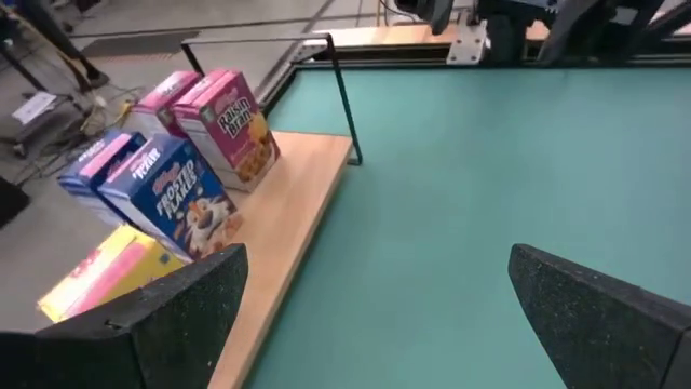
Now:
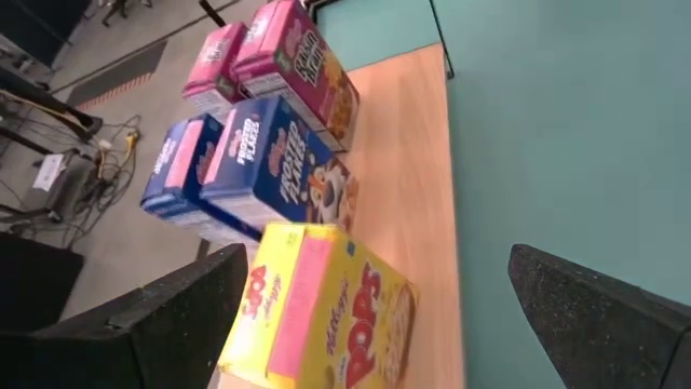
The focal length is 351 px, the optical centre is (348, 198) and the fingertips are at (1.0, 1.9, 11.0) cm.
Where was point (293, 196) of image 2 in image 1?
[168, 212]
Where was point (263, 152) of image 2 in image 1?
[152, 175]
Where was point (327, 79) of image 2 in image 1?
[249, 135]
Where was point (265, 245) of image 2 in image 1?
[110, 237]
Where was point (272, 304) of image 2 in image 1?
[91, 275]
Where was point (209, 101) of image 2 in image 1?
[151, 121]
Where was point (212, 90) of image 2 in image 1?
[153, 115]
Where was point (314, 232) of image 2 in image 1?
[140, 240]
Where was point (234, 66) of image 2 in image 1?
[175, 104]
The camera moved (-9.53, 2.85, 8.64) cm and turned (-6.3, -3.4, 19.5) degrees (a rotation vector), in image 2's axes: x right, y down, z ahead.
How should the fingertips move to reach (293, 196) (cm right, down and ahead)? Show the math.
Same point in image 1: (168, 212)
Lens distortion: small
Without the rotation = (168, 212) rotated by (6.3, 3.4, -19.5) degrees = (202, 228)
Shift in x = 202 - 293 = -91 px
Pixels from centre = 202 - 348 = -146 px
Depth = (focal length × move right - pixels from centre × move ahead) / shift = (351 × (-9.53) - (-146) × 8.64) / (-91) = (-3345.03 - (-1261.44)) / (-91) = -2083.59 / (-91) = 22.9 cm
Right of the camera = (x - centre x) × depth / focal length = (293 - 348) × 22.9 / 351 = -3.6 cm
Down from the camera = (y - centre y) × depth / focal length = (196 - 198) × 22.9 / 351 = -0.1 cm
Offset = (right, down, depth) - fingertips = (-3.6, -0.1, 22.9) - (1.0, 1.9, 11.0) = (-4.6, -2.0, 11.9) cm
Between the fingers? no
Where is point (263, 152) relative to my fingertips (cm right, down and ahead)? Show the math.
Same point in image 1: (152, 175)
Lens distortion: small
Without the rotation = (152, 175) rotated by (6.3, 3.4, -19.5) degrees = (175, 200)
Shift in x = 175 - 263 = -88 px
Pixels from centre = 175 - 348 = -173 px
Depth = (focal length × move right - pixels from centre × move ahead) / shift = (351 × (-9.53) - (-173) × 8.64) / (-88) = (-3345.03 - (-1494.72)) / (-88) = -1850.31 / (-88) = 21.0 cm
Right of the camera = (x - centre x) × depth / focal length = (263 - 348) × 21.0 / 351 = -5.1 cm
Down from the camera = (y - centre y) × depth / focal length = (152 - 198) × 21.0 / 351 = -2.8 cm
Offset = (right, down, depth) - fingertips = (-5.1, -2.8, 21.0) - (1.0, 1.9, 11.0) = (-6.1, -4.7, 10.0) cm
Between the fingers? no
